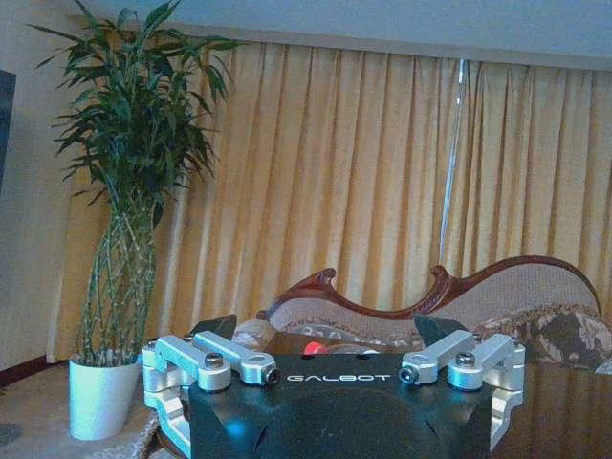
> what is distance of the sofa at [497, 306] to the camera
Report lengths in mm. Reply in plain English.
The sofa at [497, 306] lies at roughly 1812 mm from the camera.
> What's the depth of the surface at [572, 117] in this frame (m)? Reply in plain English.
In this image, the depth of the surface at [572, 117] is roughly 2.453 m.
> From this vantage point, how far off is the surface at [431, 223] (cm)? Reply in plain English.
The camera sees the surface at [431, 223] at a depth of 241.6 cm.
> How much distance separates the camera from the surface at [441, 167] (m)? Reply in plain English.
In this image, the depth of the surface at [441, 167] is roughly 2.444 m.
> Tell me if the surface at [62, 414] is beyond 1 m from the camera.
Yes.
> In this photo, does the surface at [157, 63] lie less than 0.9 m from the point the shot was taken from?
No.
